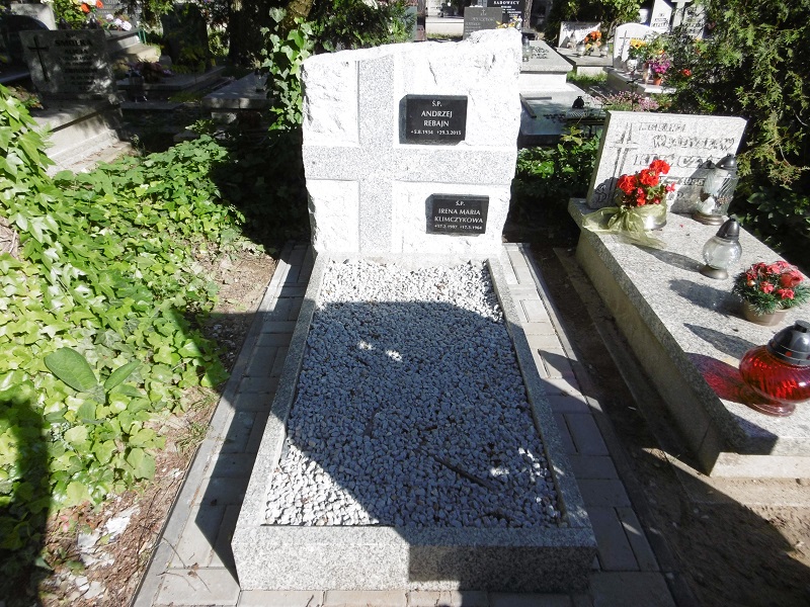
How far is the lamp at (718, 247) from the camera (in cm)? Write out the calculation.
Opposite edges: (738, 222), (702, 274)
Actual size ≈ 26.6 cm
Size in the image = sqrt((738 - 702)^2 + (274 - 222)^2) = 63 px
Focal length ≈ 560 px
Distance = focal length * actual size / size in the image = 560 * 26.6 / 63 = 236.4 cm
